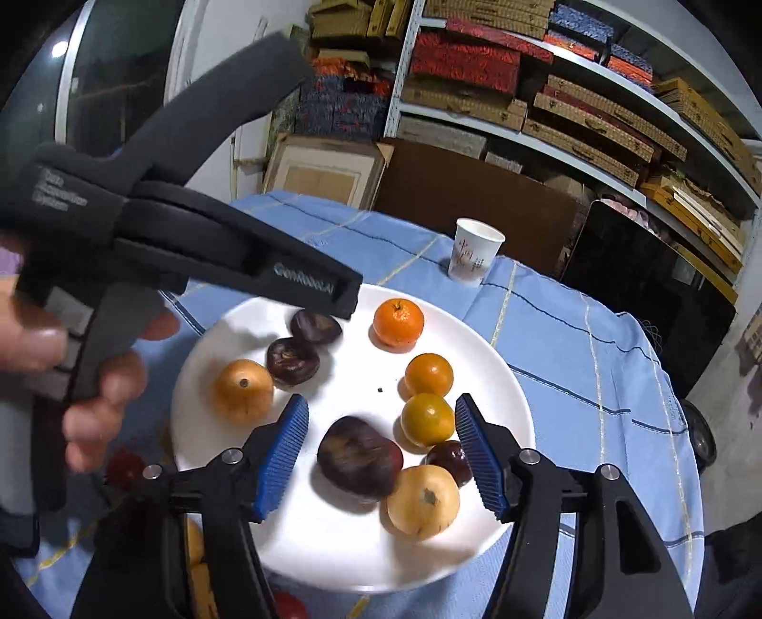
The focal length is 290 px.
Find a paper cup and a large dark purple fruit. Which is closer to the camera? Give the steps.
Paper cup: pixel (475, 257), depth ≈ 38.0 cm
Large dark purple fruit: pixel (359, 456), depth ≈ 14.3 cm
Comparison: 14.3 < 38.0
Closer to the camera: large dark purple fruit
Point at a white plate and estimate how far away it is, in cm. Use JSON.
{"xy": [486, 352], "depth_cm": 25.0}
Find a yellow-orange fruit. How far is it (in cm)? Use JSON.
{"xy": [423, 500], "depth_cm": 13.3}
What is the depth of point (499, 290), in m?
0.42
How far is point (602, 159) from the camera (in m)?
0.77
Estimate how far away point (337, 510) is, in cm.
14.8
